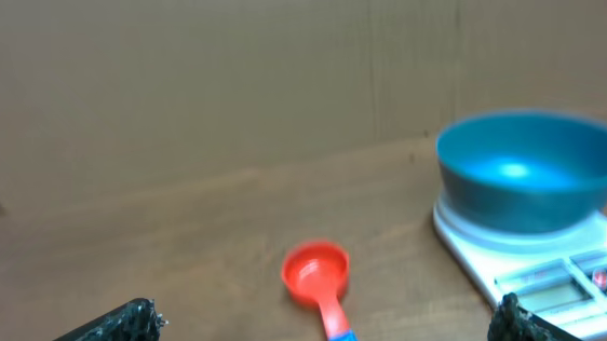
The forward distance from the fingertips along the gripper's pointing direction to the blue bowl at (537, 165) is 0.30 metres.
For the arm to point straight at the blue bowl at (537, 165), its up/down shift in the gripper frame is 0.07 metres down.
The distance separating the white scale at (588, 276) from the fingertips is 0.30 metres.
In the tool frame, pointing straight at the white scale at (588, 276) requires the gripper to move down.
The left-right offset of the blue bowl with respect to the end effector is 0.24 metres to the right.
